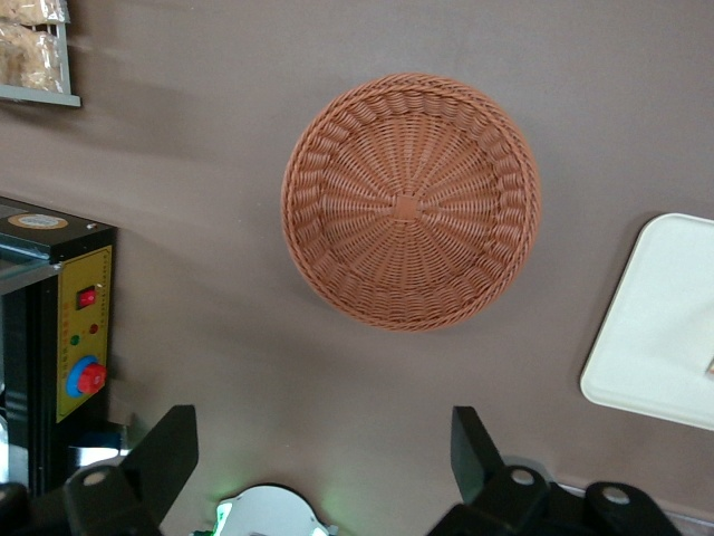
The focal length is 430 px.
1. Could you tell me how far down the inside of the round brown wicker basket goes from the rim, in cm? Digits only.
4.9
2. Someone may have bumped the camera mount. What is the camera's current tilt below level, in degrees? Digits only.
73
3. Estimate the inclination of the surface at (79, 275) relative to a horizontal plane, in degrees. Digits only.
89
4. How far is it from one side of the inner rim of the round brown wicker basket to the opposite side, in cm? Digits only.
27.3
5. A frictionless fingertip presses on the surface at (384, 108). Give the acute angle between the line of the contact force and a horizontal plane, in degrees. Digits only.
34
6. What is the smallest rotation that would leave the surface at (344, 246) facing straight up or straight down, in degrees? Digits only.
2
